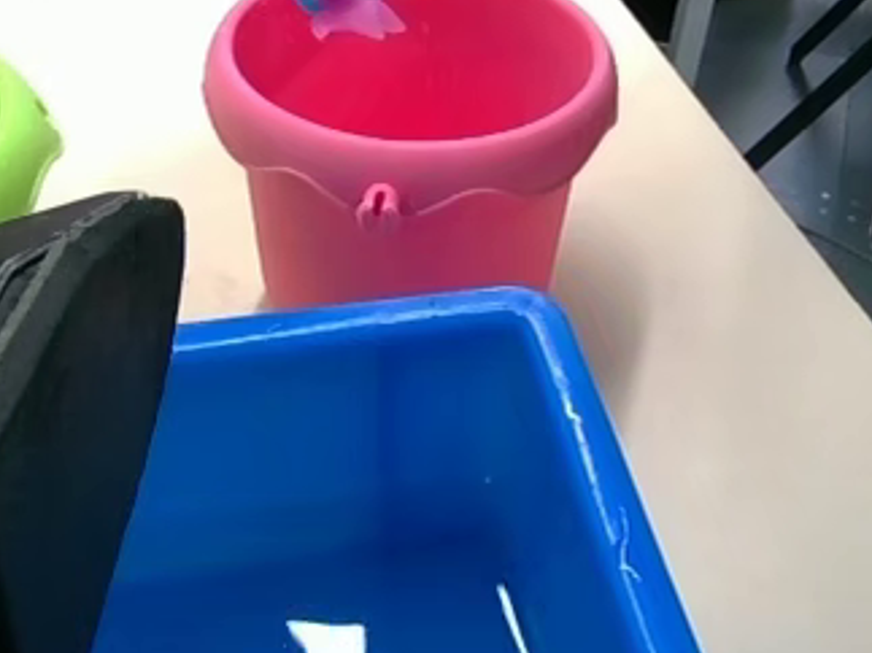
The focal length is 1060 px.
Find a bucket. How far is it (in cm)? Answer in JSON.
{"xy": [414, 157], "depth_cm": 23.7}
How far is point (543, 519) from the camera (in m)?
0.21
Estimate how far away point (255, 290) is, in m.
0.33
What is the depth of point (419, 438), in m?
0.22
